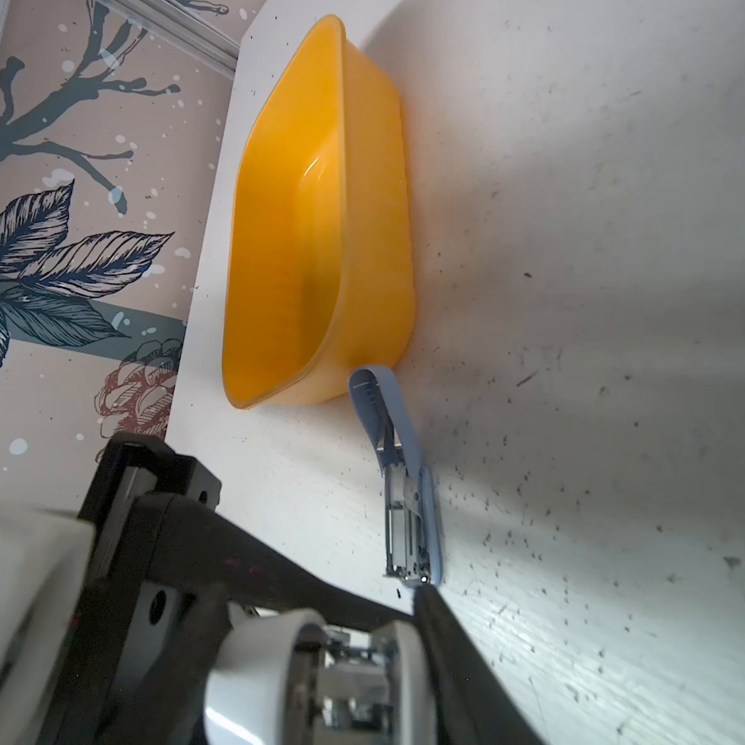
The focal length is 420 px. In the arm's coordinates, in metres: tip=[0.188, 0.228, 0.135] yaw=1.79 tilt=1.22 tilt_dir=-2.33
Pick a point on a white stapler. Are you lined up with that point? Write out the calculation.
White stapler: at (301, 676)
Where the gripper would land, going straight down: (315, 603)
Error right in the image ≈ 0.005 m (measured parallel to the ground, though from here the point appears left of the landing spot)
Error up in the image ≈ -0.011 m
Image right, in the arm's axes = (cos(yaw), sin(yaw)) = (cos(1.79), sin(1.79)) = (-0.217, 0.976)
Image up, in the arm's axes = (-sin(yaw), cos(yaw)) = (-0.976, -0.217)
Move = error right × image right + error up × image up = 0.005 × (-0.217, 0.976) + (-0.011) × (-0.976, -0.217) = (0.010, 0.007) m
Goal = tip + move = (0.188, 0.228) + (0.010, 0.007) = (0.198, 0.235) m
Distance to move = √(0.010² + 0.007²) = 0.012 m
Lined up (within 0.02 m)? 0.012 < 0.02, so yes
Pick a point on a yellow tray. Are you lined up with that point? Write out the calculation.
Yellow tray: at (293, 253)
Where the gripper would land, going straight down: (315, 603)
Error right in the image ≈ -0.189 m
Error up in the image ≈ 0.253 m
Image right, in the arm's axes = (cos(yaw), sin(yaw)) = (cos(1.79), sin(1.79)) = (-0.217, 0.976)
Image up, in the arm's axes = (-sin(yaw), cos(yaw)) = (-0.976, -0.217)
Move = error right × image right + error up × image up = -0.189 × (-0.217, 0.976) + 0.253 × (-0.976, -0.217) = (-0.206, -0.239) m
Goal = tip + move = (0.188, 0.228) + (-0.206, -0.239) = (-0.018, -0.011) m
Distance to move = √((-0.206)² + (-0.239)²) = 0.316 m
Lined up (within 0.02 m)? 0.316 ≥ 0.02, so no
